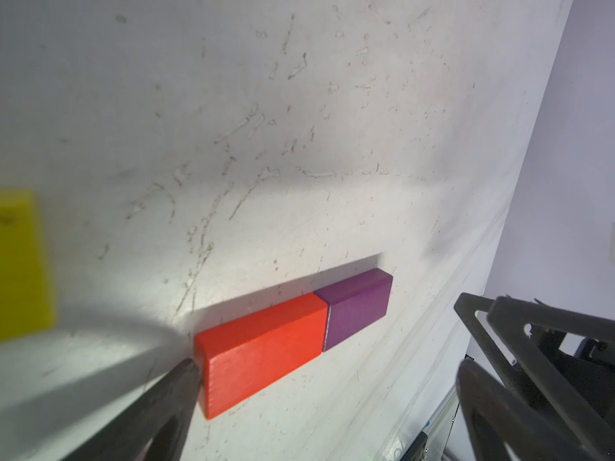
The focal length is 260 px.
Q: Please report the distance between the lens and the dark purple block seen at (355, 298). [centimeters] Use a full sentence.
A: In camera coordinates, the dark purple block seen at (355, 298) has a depth of 14.7 centimeters.
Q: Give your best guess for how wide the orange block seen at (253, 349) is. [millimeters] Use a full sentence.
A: The span of the orange block seen at (253, 349) from edge to edge is 32 millimeters.
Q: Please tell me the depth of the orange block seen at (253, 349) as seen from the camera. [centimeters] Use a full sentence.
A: The orange block seen at (253, 349) sits 10.6 centimeters from the camera.
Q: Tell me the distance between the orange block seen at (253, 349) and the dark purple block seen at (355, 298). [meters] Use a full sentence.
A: The distance of the orange block seen at (253, 349) from the dark purple block seen at (355, 298) is about 0.062 meters.
